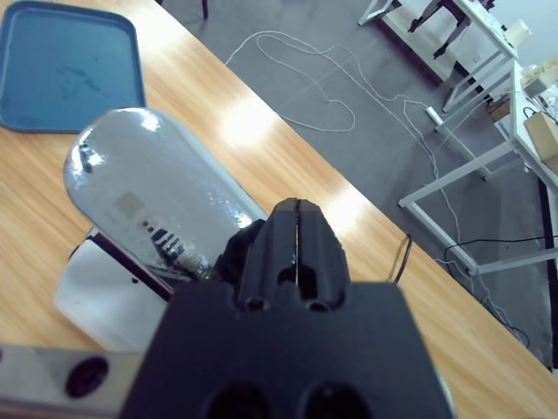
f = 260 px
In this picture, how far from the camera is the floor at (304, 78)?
6.1 ft
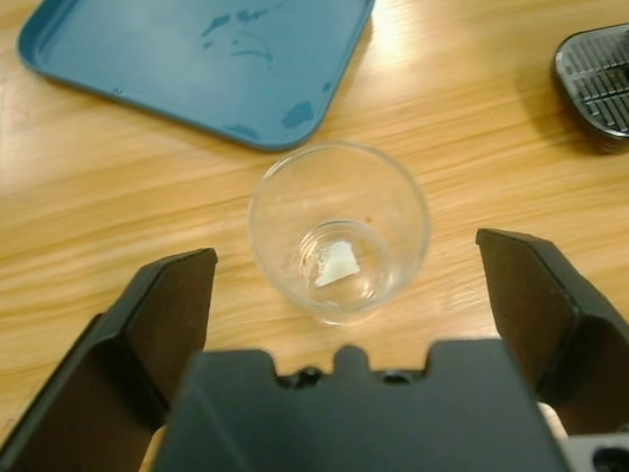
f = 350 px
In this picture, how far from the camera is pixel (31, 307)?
0.7 ft
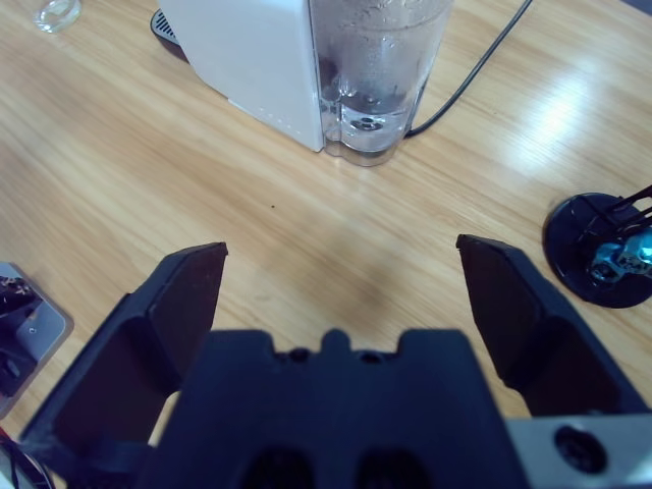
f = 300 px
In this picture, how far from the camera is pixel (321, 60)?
0.7 ft
